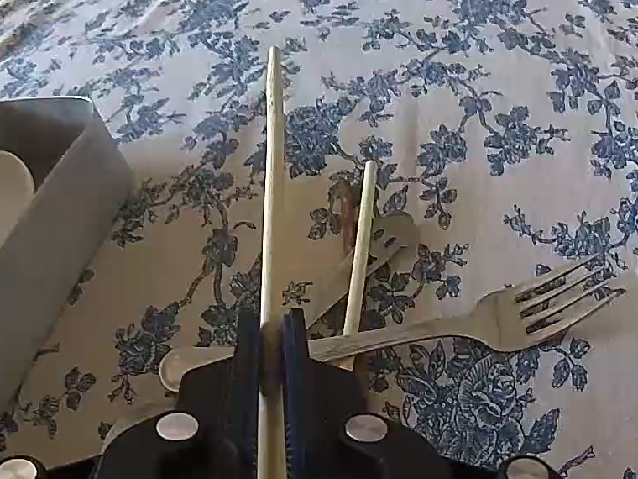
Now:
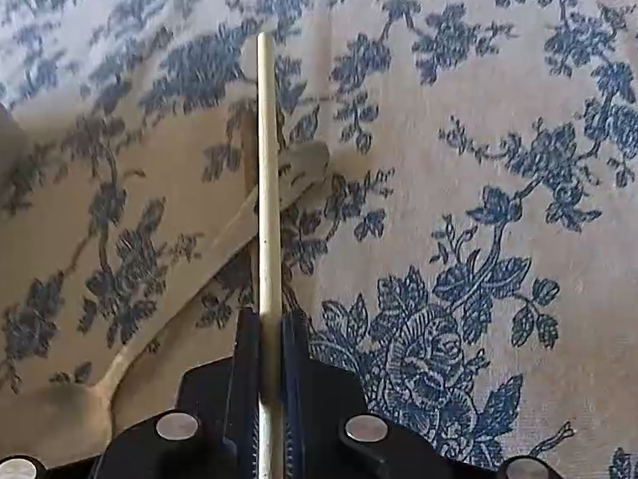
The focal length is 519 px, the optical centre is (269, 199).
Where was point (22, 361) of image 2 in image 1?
[137, 377]
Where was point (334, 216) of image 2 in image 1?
[420, 278]
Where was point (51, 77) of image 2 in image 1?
[154, 124]
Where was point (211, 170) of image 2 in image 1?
[316, 230]
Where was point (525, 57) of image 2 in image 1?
[575, 159]
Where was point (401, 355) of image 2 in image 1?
[469, 389]
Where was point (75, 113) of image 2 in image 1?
[184, 162]
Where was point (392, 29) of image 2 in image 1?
[468, 124]
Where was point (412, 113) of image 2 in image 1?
[483, 199]
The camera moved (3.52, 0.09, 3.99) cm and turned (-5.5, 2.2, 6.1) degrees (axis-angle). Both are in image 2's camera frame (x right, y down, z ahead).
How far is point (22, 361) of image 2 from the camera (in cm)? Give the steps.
Same point in image 1: (137, 377)
Lens distortion: too large to triangulate
Estimated depth ~ 17.1 cm
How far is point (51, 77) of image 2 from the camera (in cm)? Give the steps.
Same point in image 1: (154, 124)
Lens distortion: too large to triangulate
Estimated depth ~ 28.1 cm
